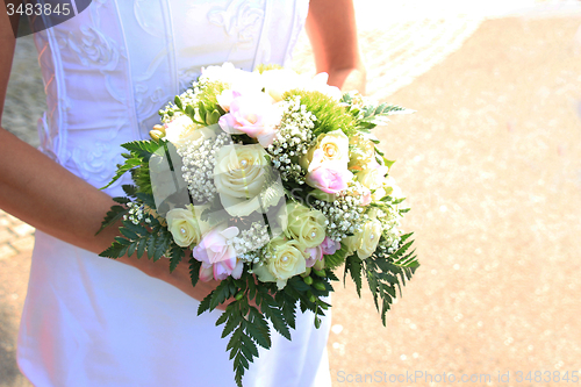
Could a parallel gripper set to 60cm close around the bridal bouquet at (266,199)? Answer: yep
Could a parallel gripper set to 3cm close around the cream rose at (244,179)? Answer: nope
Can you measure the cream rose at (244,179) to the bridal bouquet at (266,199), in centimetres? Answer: 2.8cm
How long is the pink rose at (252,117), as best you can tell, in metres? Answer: 0.054m
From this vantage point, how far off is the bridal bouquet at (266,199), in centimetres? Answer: 58.2cm
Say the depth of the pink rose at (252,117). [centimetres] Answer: 58.8cm
